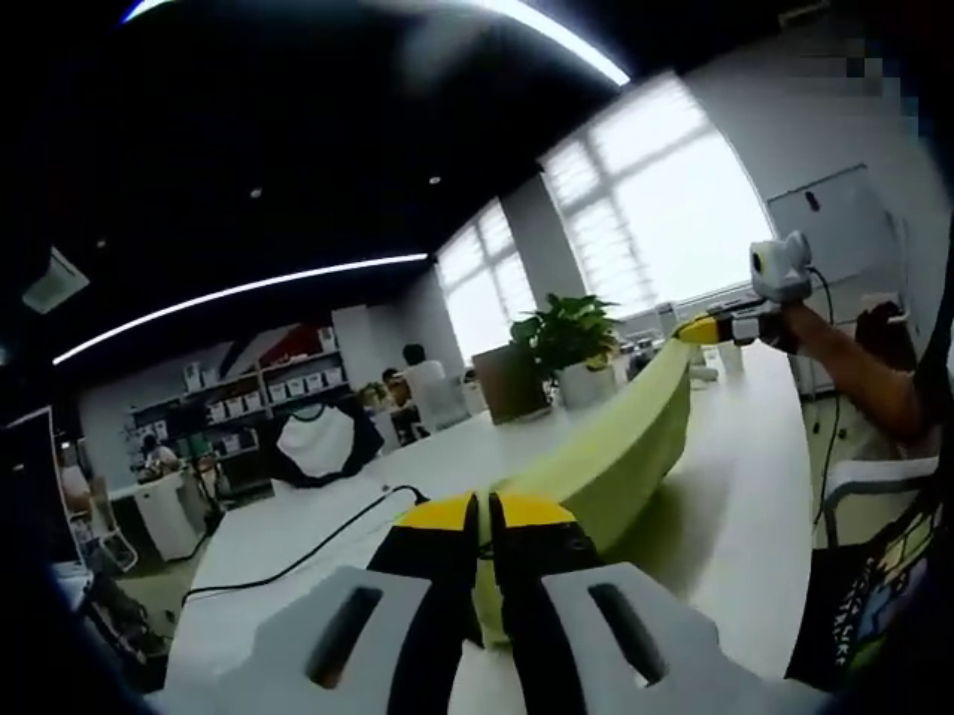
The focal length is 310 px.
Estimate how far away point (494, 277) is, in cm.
369.0
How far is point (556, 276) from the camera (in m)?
2.910
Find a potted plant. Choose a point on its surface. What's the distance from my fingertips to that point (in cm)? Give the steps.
Where the fingertips would meet: pixel (482, 474), depth: about 12.4 cm
Potted plant: pixel (571, 341), depth: about 96.4 cm
Forward = object depth - fingertip depth = 96.4 - 12.4 = 84.0 cm
Right of the fingertips: about 26.4 cm
Down from the fingertips: about -8.7 cm
Total distance = sqrt(forward^2 + right^2 + down^2) = sqrt(84.0^2 + 26.4^2 + (-8.7)^2) = 88.5 cm
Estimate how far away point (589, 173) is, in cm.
235.7
